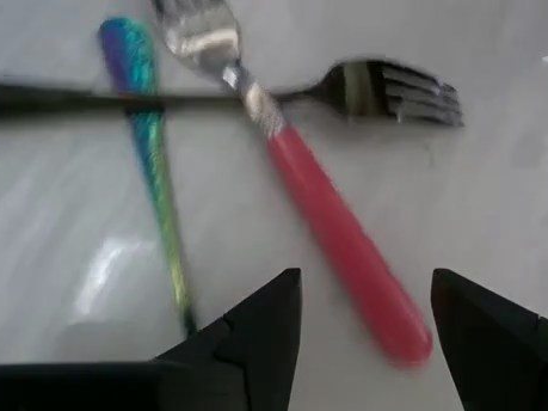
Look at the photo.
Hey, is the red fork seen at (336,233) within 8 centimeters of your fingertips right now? Yep.
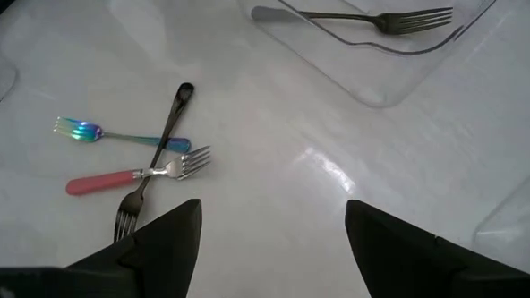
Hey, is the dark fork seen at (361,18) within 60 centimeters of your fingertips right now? Yep.
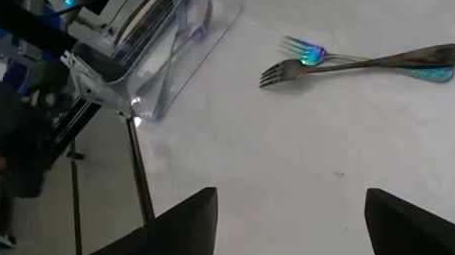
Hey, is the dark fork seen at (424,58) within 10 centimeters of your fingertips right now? Nope.
